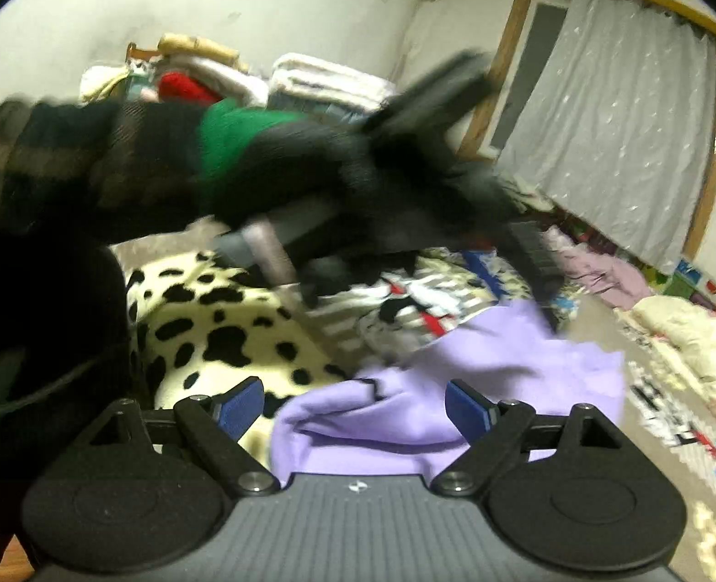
**How far is the spot at pixel 287,385 from where the picture was taken? Answer in mm.**
212 millimeters

**the spot at pixel 209,330 or the spot at pixel 225,519 nearer to camera**
The spot at pixel 225,519

**how far away is the spot at pixel 331,10 from the camera in this shot
Answer in mm.**
1549 millimeters

